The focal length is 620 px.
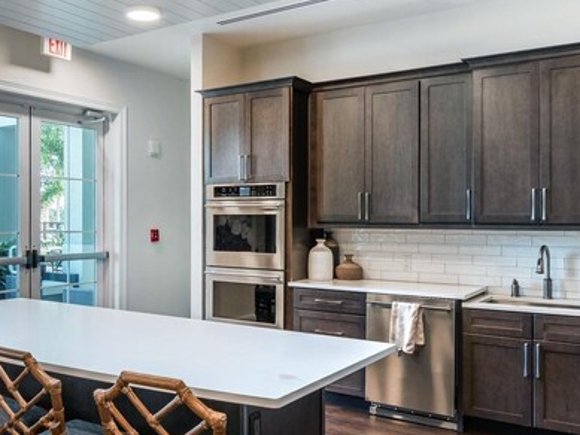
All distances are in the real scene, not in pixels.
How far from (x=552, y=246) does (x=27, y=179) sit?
3980 mm

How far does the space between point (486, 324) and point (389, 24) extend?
2410 millimetres

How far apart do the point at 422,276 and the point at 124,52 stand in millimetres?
3277

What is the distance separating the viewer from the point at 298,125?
16.1 feet

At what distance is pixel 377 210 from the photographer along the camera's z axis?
4.68 metres

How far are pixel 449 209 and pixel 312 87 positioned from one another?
1.44 metres

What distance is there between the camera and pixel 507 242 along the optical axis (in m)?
4.54

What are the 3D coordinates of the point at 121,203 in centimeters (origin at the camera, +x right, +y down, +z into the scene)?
(-159, -13, 579)

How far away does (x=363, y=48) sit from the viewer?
5.11 metres

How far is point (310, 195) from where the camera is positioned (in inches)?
196

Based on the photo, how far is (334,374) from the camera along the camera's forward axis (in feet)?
6.45

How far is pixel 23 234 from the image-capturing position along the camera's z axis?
490cm

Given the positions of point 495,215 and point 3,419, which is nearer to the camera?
point 3,419

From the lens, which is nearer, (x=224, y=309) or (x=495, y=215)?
(x=495, y=215)

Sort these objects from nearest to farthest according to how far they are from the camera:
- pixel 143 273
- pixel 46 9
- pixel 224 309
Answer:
1. pixel 46 9
2. pixel 224 309
3. pixel 143 273

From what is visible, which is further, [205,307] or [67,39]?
[205,307]

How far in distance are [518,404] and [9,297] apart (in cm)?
376

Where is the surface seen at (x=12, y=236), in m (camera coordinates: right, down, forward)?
(-2.23, 0.15, 4.85)

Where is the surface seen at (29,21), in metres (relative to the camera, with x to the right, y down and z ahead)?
(-1.48, -1.12, 3.47)

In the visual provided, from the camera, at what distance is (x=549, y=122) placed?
4062mm

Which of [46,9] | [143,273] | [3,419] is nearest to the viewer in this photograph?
[3,419]

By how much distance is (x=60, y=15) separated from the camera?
3373 millimetres

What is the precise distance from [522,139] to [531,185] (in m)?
0.30
